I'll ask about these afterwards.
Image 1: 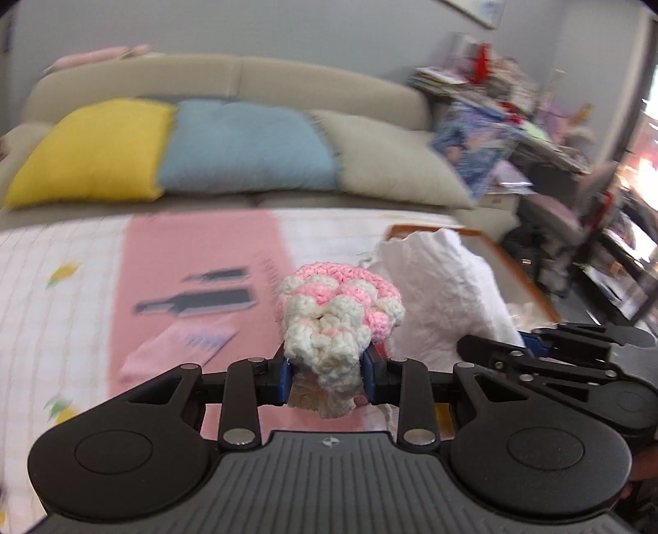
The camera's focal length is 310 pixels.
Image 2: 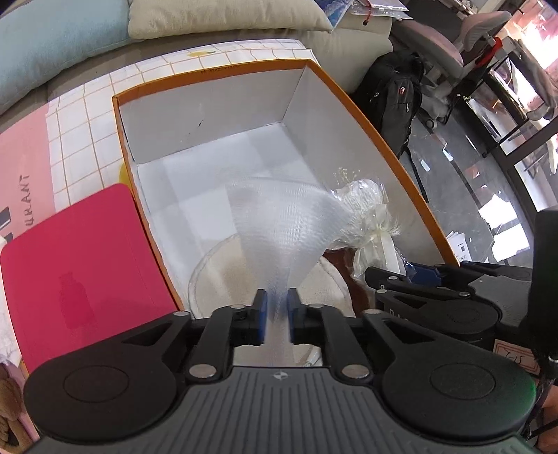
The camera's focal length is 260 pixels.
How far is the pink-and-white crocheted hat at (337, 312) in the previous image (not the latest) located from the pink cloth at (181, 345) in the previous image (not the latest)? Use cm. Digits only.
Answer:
29.8
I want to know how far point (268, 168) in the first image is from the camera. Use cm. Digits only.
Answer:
62.4
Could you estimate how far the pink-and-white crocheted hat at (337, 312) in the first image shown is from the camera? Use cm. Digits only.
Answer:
13.1
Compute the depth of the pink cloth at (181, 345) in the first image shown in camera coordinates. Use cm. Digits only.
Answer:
34.7
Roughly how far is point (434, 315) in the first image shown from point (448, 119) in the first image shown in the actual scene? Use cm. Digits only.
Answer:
110.0
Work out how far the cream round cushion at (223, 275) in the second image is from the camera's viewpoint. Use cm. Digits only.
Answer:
25.4
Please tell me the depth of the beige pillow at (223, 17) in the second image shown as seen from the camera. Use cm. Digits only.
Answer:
35.5
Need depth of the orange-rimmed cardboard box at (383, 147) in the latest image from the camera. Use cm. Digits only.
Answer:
23.0
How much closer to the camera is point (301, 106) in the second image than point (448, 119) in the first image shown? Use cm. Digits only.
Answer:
71.4
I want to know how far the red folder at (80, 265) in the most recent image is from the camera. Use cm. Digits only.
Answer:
11.9
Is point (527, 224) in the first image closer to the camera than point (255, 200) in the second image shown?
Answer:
No
